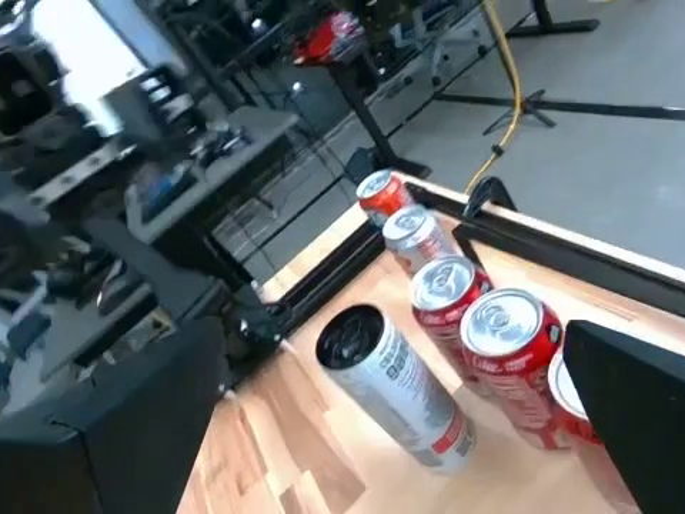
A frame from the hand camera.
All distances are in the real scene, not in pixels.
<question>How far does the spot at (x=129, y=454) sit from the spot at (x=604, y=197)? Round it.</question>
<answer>roughly 76in</answer>
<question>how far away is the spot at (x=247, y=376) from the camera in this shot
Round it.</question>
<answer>roughly 27in</answer>
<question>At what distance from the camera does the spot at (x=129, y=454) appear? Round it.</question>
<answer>roughly 3in</answer>
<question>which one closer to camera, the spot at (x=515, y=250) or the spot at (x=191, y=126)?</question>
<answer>the spot at (x=191, y=126)</answer>
